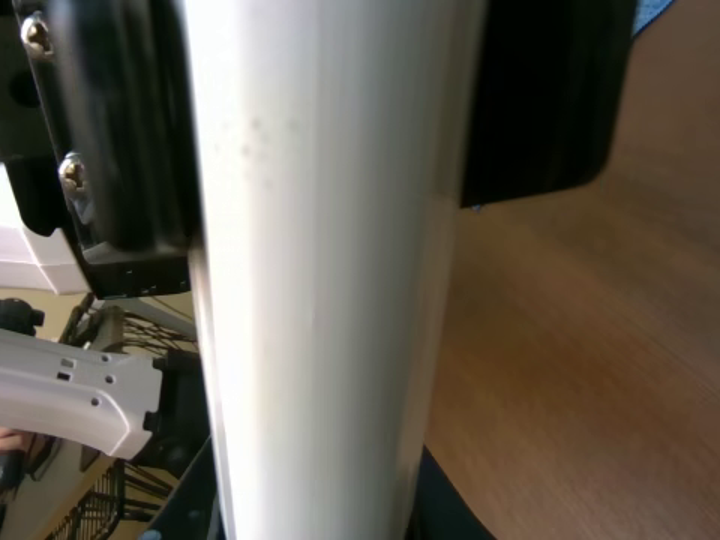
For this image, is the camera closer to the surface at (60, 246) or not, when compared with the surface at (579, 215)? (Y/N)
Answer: Y.
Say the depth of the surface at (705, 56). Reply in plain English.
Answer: Maybe 37.2cm.
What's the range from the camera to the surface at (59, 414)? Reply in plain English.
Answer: Around 31.4cm.
